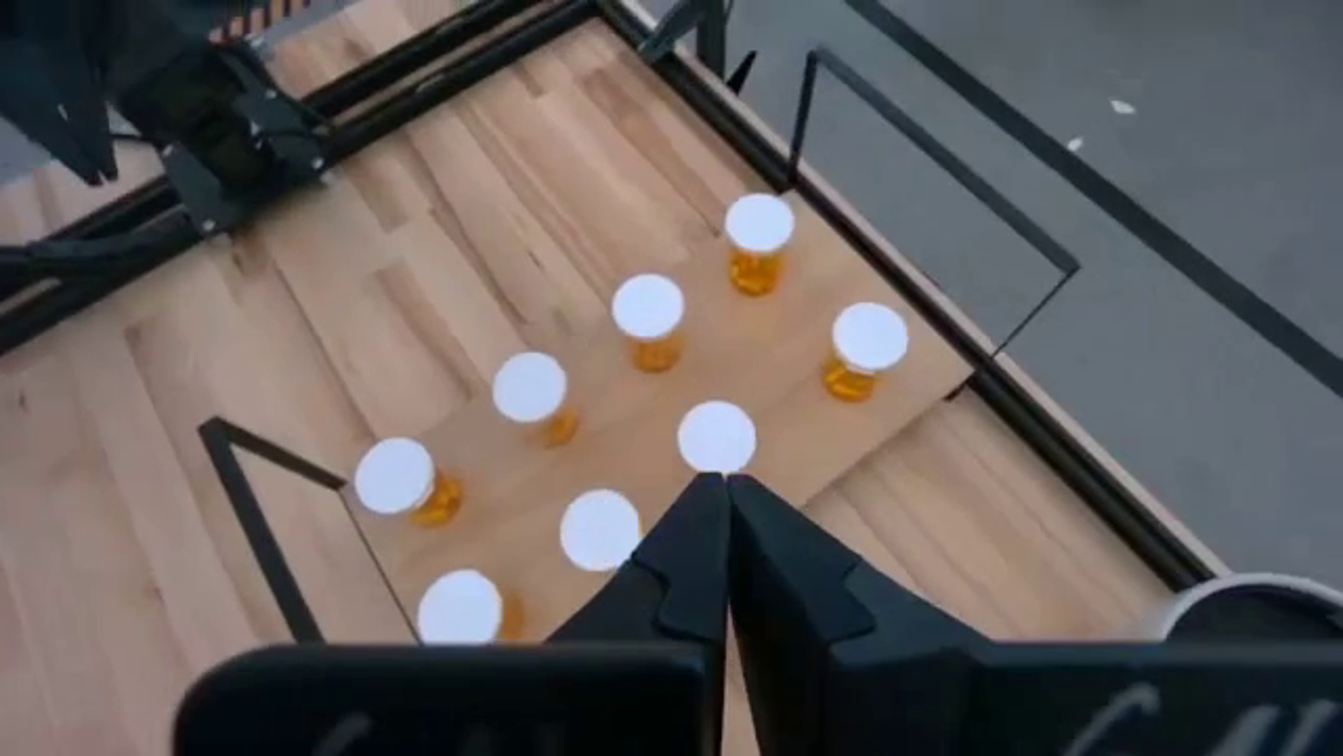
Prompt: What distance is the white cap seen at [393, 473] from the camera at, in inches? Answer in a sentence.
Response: The white cap seen at [393, 473] lies at roughly 15.8 inches from the camera.

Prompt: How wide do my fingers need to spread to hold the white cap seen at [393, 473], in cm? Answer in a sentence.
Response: Edge to edge, the white cap seen at [393, 473] spans 4.7 centimeters.

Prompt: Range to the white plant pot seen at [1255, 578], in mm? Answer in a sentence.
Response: The z-distance from the camera to the white plant pot seen at [1255, 578] is 332 millimeters.

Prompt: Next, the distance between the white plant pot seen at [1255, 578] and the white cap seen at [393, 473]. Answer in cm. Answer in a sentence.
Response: The white cap seen at [393, 473] lies at a distance from the white plant pot seen at [1255, 578] of about 45.7 centimeters.

